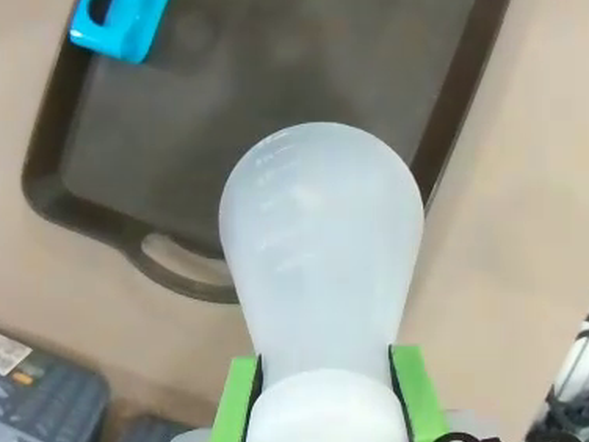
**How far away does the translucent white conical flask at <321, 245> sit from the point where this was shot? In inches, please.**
6.6 inches

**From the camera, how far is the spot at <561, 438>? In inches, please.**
3.9 inches

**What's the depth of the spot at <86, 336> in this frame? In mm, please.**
446 millimetres

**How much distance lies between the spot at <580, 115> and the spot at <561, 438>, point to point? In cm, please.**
38.3 centimetres

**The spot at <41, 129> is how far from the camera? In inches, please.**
15.0 inches

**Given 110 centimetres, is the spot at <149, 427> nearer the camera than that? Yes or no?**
yes

